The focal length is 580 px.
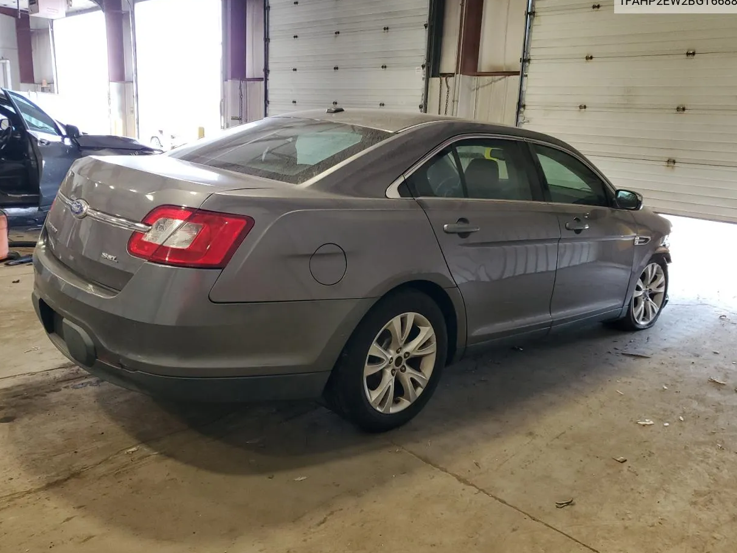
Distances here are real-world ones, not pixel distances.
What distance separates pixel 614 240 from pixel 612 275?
23 centimetres

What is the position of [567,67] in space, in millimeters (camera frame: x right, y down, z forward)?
(2453, -2586, 7203)

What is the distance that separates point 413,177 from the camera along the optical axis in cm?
270

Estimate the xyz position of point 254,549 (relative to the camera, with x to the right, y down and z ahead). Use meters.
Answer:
(-0.38, 0.91, 1.95)

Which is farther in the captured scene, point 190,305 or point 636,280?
point 636,280

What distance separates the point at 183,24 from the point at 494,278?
14024 mm

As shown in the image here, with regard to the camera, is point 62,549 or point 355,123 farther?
point 355,123

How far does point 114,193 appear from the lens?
2.28 meters

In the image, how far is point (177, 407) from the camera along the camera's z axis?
112 inches

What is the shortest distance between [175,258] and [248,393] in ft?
1.92

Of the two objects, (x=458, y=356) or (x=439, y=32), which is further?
(x=439, y=32)

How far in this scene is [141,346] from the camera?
2087 millimetres

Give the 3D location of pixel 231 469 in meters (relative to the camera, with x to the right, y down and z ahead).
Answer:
(-0.56, 0.79, 2.40)

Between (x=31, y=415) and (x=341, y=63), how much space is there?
8.16 m

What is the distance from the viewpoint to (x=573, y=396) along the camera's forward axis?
132 inches

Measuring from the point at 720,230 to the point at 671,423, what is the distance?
8.15 meters

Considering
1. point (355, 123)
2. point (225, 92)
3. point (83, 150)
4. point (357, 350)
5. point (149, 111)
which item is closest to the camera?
point (357, 350)

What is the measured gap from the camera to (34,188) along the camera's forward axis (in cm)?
689

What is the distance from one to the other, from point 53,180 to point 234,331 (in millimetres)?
5868

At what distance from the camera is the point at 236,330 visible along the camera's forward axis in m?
2.12

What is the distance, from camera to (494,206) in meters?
3.00

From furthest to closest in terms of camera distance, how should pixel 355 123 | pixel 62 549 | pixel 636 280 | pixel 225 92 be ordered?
pixel 225 92
pixel 636 280
pixel 355 123
pixel 62 549

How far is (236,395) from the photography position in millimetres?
2210
